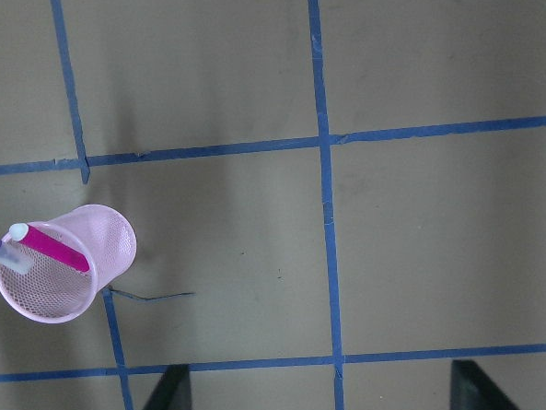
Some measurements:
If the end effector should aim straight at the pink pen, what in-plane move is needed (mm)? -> left by 218 mm and up by 26 mm
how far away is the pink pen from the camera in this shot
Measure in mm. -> 334 mm
